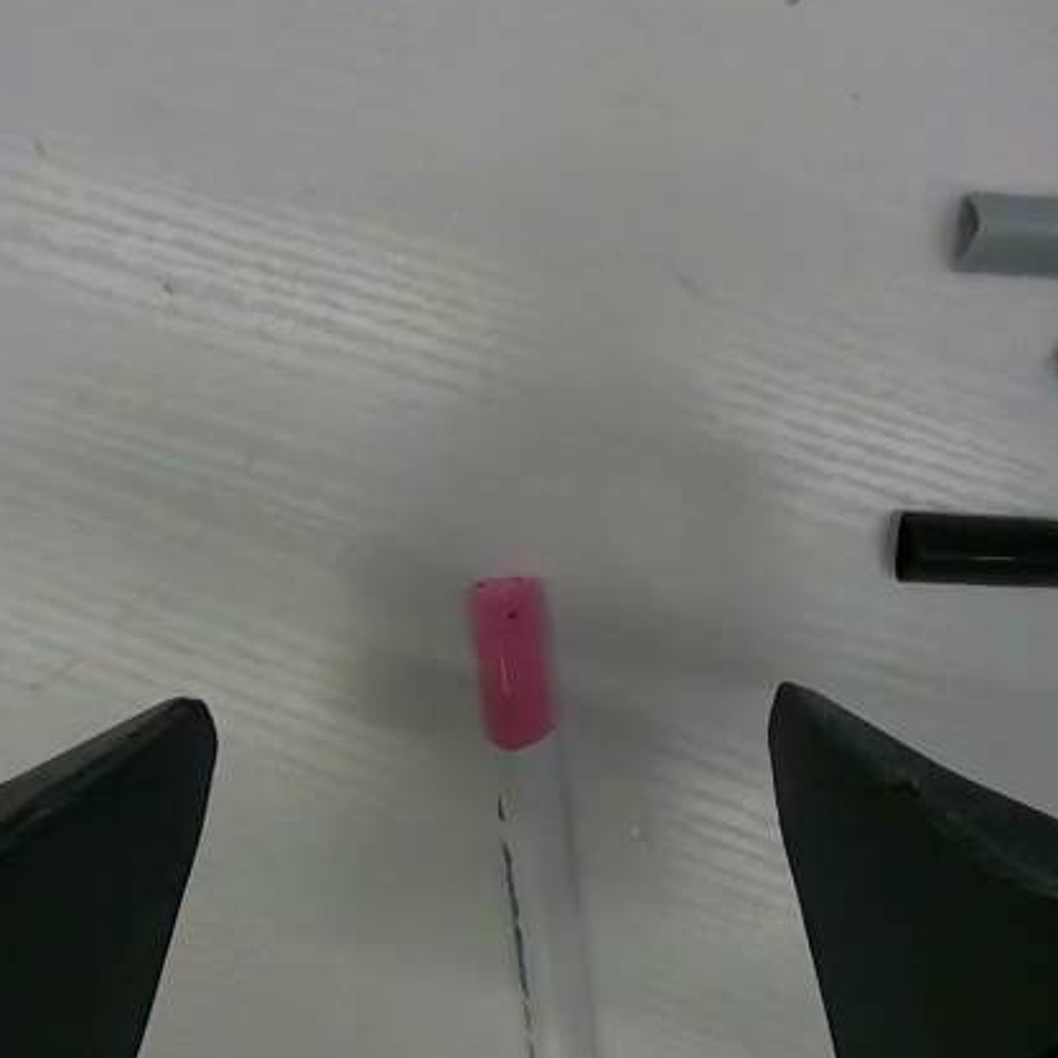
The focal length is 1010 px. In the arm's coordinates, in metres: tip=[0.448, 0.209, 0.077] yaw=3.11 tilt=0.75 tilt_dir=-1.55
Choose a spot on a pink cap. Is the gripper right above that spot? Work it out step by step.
Pink cap: at (504, 604)
Where the gripper would land: (506, 664)
Offset right in the image ~ 0.000 m
Offset up in the image ~ 0.011 m
Image right, in the arm's axes = (cos(yaw), sin(yaw)) = (cos(3.11), sin(3.11)) = (-1.000, 0.032)
Image up, in the arm's axes = (-sin(yaw), cos(yaw)) = (-0.032, -1.000)
Move = offset right * image right + offset up * image up = 0.000 * (-1.000, 0.032) + 0.011 * (-0.032, -1.000) = (0.000, -0.011) m
New position = tip + move = (0.448, 0.209) + (0.000, -0.011) = (0.448, 0.198) m
Distance to move = sqrt(0.000**2 + (-0.011)**2) = 0.011 m
Lined up (within 0.02 m)? 0.011 < 0.02, so yes
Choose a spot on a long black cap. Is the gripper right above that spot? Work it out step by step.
Long black cap: at (944, 550)
Where the gripper would land: (506, 664)
Offset right in the image ~ 0.076 m
Offset up in the image ~ 0.020 m
Image right, in the arm's axes = (cos(yaw), sin(yaw)) = (cos(3.11), sin(3.11)) = (-1.000, 0.032)
Image up, in the arm's axes = (-sin(yaw), cos(yaw)) = (-0.032, -1.000)
Move = offset right * image right + offset up * image up = 0.076 * (-1.000, 0.032) + 0.020 * (-0.032, -1.000) = (-0.077, -0.018) m
New position = tip + move = (0.448, 0.209) + (-0.077, -0.018) = (0.371, 0.191) m
Distance to move = sqrt((-0.077)**2 + (-0.018)**2) = 0.079 m
Lined up (within 0.02 m)? 0.079 >= 0.02, so no
